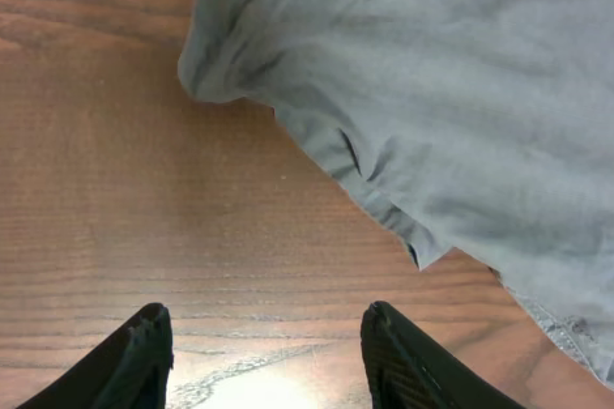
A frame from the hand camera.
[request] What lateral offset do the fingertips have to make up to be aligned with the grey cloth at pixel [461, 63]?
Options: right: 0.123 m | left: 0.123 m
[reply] right: 0.123 m
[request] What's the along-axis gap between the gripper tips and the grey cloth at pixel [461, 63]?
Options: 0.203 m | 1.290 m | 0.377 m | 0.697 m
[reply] 0.203 m
